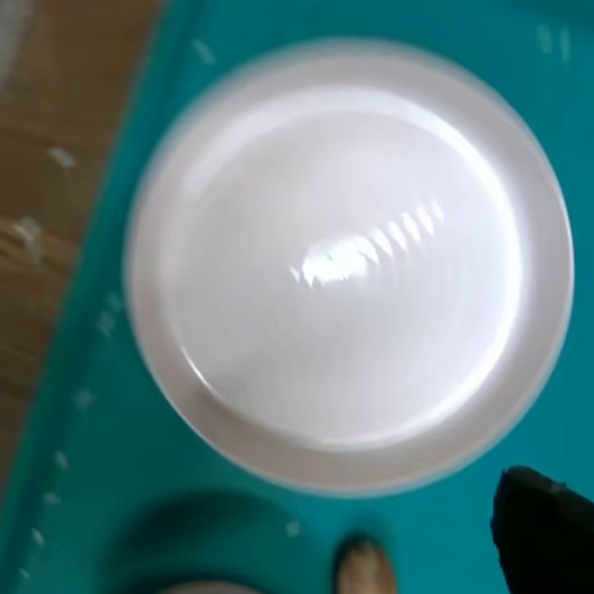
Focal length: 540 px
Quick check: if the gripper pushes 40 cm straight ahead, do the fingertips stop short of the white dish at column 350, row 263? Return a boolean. false
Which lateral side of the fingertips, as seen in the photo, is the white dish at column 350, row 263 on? right
